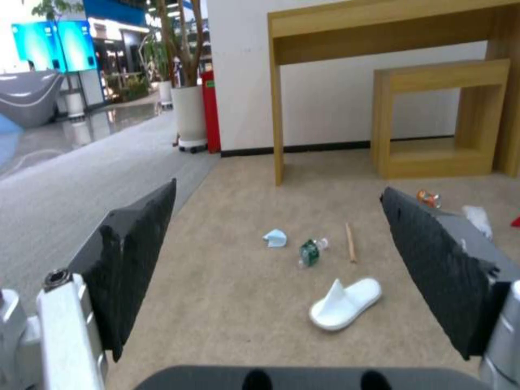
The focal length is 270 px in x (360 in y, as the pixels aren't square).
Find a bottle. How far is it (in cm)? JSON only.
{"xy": [309, 251], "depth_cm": 98.1}
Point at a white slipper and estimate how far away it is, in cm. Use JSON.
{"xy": [335, 312], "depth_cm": 77.1}
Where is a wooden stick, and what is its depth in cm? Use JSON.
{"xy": [347, 228], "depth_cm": 115.9}
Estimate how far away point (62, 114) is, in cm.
588.4
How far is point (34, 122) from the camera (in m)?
5.469
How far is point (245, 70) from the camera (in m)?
2.112
